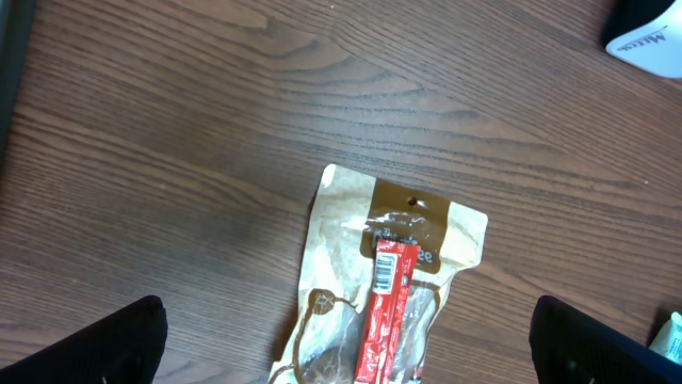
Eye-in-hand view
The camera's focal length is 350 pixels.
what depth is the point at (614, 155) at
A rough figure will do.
Approximately 13 in

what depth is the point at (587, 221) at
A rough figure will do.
Approximately 13 in

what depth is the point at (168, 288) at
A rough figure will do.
Approximately 11 in

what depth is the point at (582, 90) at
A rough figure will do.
Approximately 12 in

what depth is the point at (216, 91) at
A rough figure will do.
Approximately 10 in

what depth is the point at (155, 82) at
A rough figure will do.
Approximately 10 in

